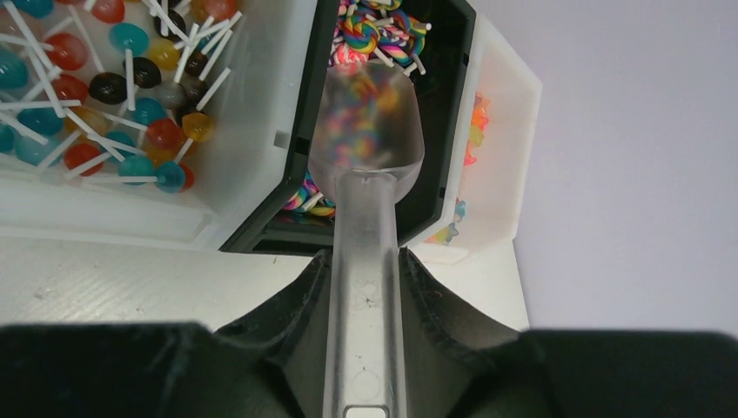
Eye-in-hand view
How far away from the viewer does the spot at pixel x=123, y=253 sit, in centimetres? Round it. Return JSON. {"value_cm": 19}
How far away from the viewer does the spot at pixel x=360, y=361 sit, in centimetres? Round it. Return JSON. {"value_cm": 11}
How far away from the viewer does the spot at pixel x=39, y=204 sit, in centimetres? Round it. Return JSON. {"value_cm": 13}
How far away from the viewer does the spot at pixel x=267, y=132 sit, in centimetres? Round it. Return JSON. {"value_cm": 15}
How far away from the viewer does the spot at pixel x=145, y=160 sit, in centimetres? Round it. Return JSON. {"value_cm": 17}
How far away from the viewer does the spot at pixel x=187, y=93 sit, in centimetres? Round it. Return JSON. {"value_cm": 18}
